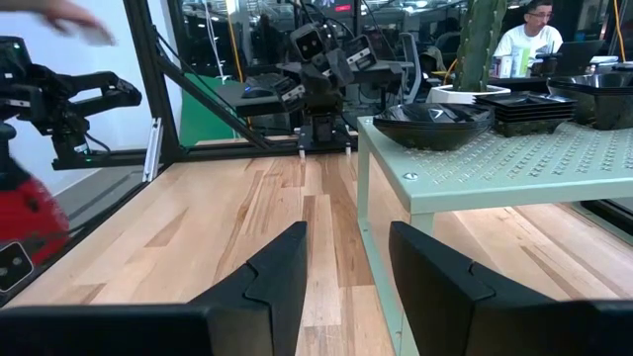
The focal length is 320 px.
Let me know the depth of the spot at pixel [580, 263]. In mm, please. 348 mm.
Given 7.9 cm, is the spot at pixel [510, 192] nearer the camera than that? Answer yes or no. No.
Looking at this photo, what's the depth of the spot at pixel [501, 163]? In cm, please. I'd say 23 cm.
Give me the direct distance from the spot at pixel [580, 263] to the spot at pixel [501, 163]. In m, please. About 0.22 m, straight-line.
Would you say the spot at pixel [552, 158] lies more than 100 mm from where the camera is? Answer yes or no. Yes.
